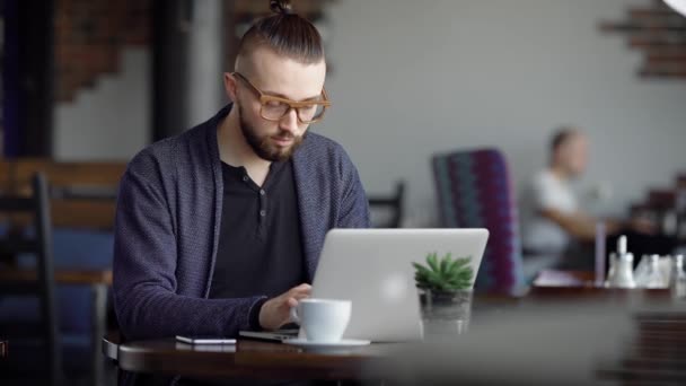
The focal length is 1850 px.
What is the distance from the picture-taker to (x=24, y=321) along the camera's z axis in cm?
676

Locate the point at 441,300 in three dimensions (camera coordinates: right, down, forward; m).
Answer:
(0.12, 0.13, 2.29)

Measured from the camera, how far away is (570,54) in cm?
1255

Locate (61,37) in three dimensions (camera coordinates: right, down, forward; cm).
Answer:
(-213, -117, 1395)

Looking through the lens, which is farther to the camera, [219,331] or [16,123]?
[16,123]

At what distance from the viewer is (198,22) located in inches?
382

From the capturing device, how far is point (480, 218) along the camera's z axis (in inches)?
249

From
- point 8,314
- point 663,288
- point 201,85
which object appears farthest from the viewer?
point 201,85

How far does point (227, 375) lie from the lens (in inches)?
82.4

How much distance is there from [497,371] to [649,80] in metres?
11.6

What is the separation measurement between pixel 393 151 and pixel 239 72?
31.5 feet

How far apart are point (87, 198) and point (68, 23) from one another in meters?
5.63

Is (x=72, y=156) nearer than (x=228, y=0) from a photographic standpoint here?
No

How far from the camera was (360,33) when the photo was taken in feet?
41.9

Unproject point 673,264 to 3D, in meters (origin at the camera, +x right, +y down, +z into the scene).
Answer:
(0.75, 0.16, 4.18)

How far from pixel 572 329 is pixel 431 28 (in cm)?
1162

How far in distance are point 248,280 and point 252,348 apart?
3.04 feet

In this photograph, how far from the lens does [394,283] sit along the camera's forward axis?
2.52 meters

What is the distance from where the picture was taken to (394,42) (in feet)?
41.9

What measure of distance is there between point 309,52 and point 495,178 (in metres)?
3.16

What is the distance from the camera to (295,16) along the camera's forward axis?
323 centimetres

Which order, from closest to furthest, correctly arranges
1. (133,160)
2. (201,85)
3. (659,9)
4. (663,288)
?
(133,160) → (663,288) → (201,85) → (659,9)

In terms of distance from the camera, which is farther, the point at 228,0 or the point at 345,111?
the point at 345,111
